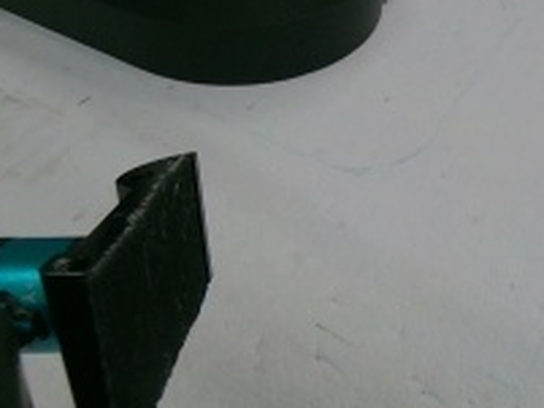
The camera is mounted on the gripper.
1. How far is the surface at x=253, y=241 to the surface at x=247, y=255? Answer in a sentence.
The real-world distance between the surface at x=253, y=241 and the surface at x=247, y=255 is approximately 0.6cm.
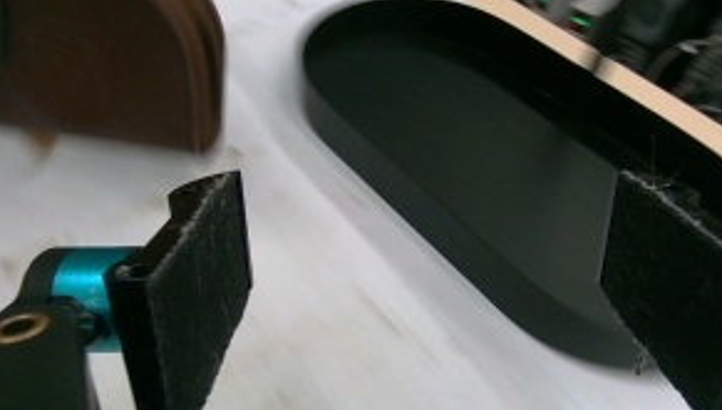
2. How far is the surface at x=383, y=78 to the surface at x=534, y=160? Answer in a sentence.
The real-world distance between the surface at x=383, y=78 and the surface at x=534, y=160 is approximately 11.4cm.
